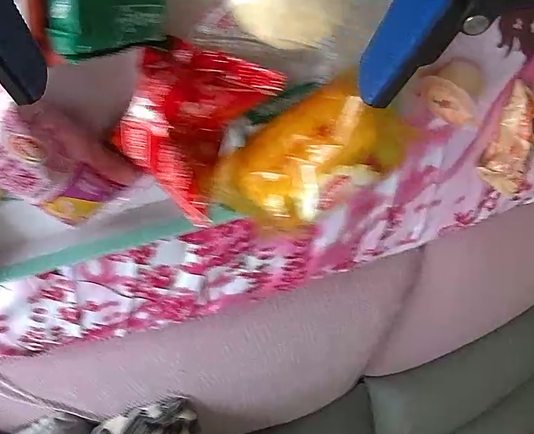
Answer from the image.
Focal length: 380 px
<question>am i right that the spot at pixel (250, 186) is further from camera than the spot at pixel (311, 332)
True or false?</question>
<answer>false</answer>
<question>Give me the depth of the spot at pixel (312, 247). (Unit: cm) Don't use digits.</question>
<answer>thirty-one centimetres</answer>
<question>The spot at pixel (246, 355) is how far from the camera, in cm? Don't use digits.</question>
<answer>forty-two centimetres</answer>
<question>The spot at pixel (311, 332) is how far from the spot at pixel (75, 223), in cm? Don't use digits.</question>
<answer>thirty-three centimetres</answer>
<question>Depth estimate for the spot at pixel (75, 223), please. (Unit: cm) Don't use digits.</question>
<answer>nineteen centimetres</answer>
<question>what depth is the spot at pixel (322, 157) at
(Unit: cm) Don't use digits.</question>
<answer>sixteen centimetres</answer>
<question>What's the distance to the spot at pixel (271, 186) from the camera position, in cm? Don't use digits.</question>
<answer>seventeen centimetres</answer>
